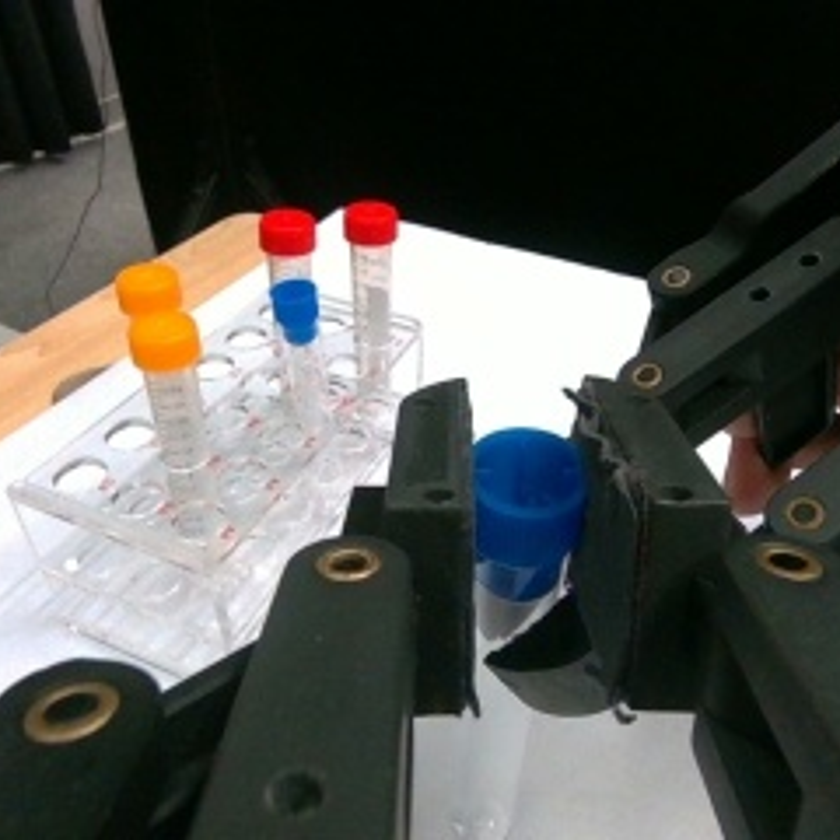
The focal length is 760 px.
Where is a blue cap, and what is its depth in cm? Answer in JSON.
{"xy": [526, 460], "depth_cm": 9.2}
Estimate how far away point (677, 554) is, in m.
0.072
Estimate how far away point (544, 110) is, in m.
0.999
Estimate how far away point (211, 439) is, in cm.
27.2
